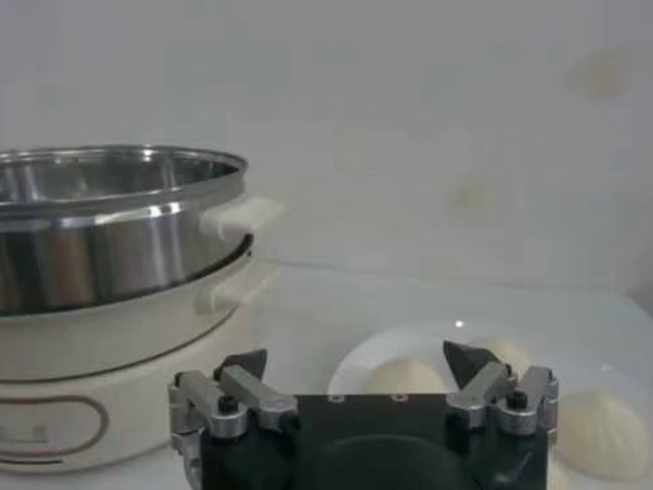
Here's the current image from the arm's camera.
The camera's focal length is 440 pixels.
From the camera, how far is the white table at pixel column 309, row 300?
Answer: 634 millimeters
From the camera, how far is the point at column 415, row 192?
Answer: 670 millimeters
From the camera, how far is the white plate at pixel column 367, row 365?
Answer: 468 millimeters
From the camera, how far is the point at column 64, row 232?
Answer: 280 millimeters
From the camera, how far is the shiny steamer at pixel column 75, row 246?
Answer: 285 millimeters
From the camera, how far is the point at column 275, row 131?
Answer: 687 millimeters
